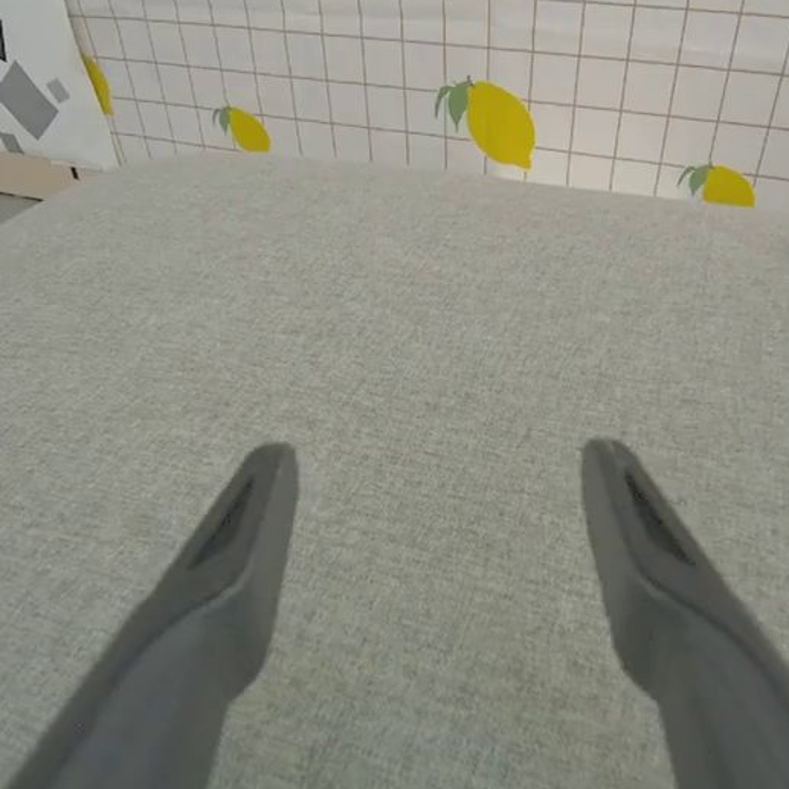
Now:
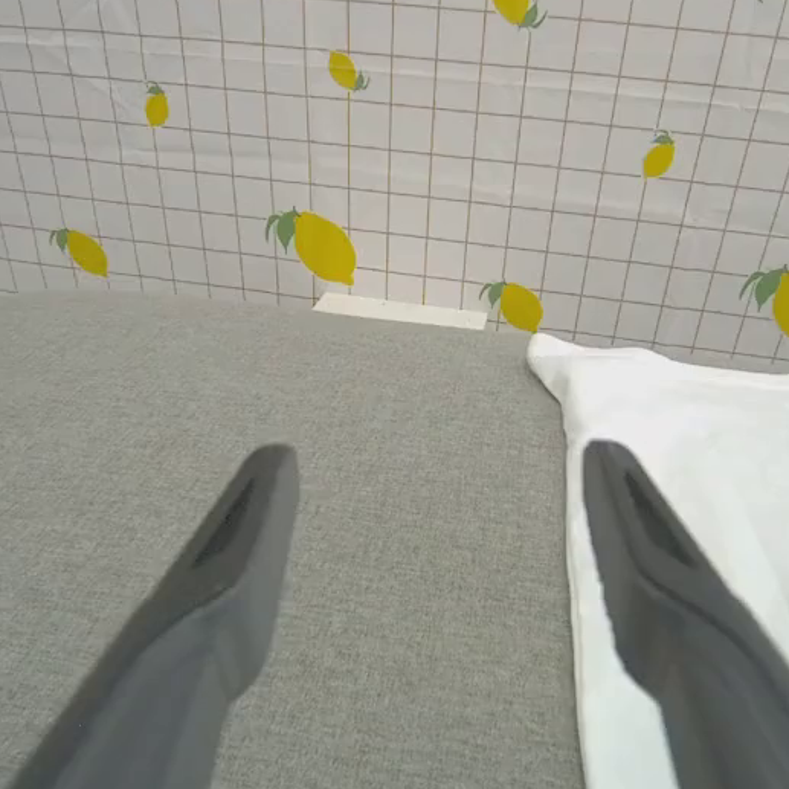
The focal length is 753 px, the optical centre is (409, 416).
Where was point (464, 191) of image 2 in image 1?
[672, 52]
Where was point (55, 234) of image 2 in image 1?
[218, 113]
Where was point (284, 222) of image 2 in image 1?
[457, 94]
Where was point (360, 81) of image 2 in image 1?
out of view
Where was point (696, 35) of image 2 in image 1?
out of view
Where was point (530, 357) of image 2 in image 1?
out of view
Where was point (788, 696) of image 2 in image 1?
on the gripper
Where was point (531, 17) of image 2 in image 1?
out of view
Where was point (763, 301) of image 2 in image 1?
out of view
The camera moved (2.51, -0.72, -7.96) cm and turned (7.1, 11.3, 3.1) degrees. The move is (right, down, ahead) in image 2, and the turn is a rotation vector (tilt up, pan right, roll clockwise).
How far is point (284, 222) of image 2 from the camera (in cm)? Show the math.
Same point in image 1: (457, 94)
Lens distortion: small
Corrected for the turn = (457, 94) rotated by (-7.1, -11.3, -3.1) degrees = (294, 199)
Shift in y = 199 - 222 = -23 px
Pixels from centre = 199 - 416 = -217 px
Depth = (focal length × move down - pixels from centre × move ahead) / shift = (753 × (-0.72) - (-217) × (-7.96)) / (-23) = (-542.16 - 1727.32) / (-23) = -2269.48 / (-23) = 98.7 cm
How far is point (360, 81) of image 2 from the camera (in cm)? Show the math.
Same point in image 1: out of view, so can't triangulate
Depth ≈ 86.4 cm
